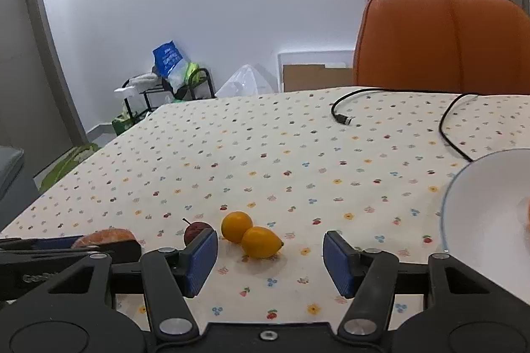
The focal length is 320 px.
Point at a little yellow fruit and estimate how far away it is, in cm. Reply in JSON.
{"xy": [260, 242], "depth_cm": 21.4}
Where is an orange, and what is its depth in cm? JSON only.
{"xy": [237, 221], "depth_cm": 23.2}
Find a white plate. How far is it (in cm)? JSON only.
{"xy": [485, 231], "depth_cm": 18.4}
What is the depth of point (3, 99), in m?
1.756
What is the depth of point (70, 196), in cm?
34.6
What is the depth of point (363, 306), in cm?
6.4
